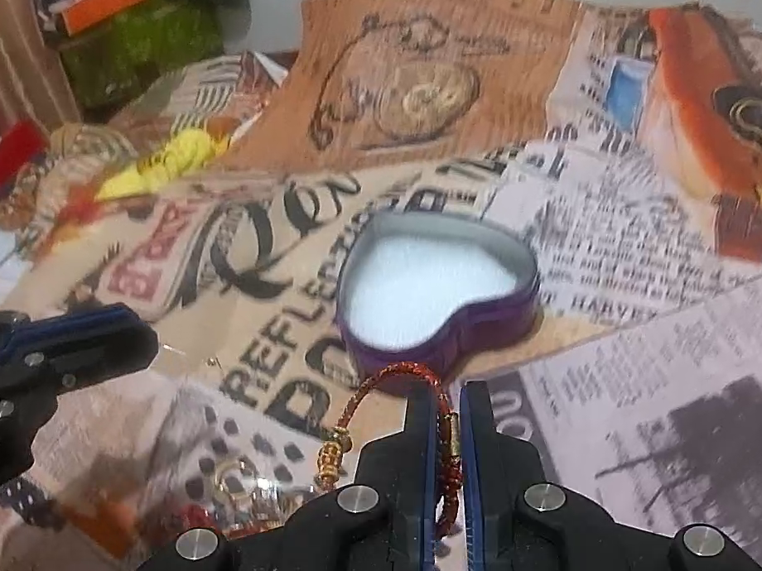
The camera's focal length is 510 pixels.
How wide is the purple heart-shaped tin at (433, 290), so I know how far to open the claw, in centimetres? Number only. 9.6
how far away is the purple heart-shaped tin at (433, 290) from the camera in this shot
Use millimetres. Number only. 250
